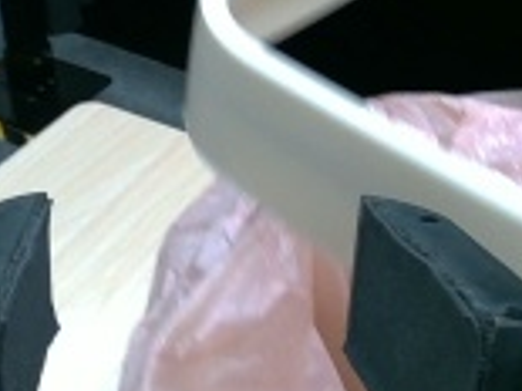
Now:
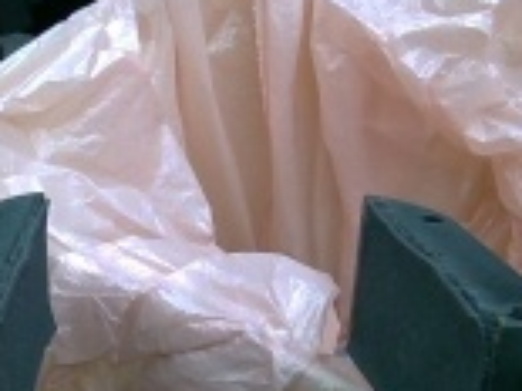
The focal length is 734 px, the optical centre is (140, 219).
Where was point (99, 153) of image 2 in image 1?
[255, 368]
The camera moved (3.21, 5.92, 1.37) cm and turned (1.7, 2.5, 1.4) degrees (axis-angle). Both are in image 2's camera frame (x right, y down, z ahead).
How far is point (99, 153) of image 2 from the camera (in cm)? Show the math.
In image 1: (255, 368)
Lens distortion: small
With the camera's turn undone = (255, 368) rotated by (-1.7, -2.5, -1.4) degrees = (227, 387)
Shift in y = 387 − 153 = 234 px
Pixels from centre = 387 − 219 = 168 px
Depth = (focal length × move down − pixels from centre × move ahead) ÷ shift = (734 × 5.92 − 168 × 1.37) ÷ 234 = (4345.28 − 230.16) ÷ 234 = 4115.12 ÷ 234 = 17.6 cm
